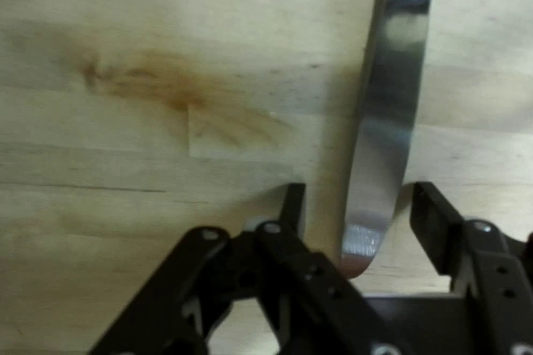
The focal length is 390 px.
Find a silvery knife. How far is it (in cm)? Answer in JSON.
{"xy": [389, 93], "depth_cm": 14.1}
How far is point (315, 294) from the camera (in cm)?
8.7
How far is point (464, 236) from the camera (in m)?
0.119
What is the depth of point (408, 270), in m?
0.199
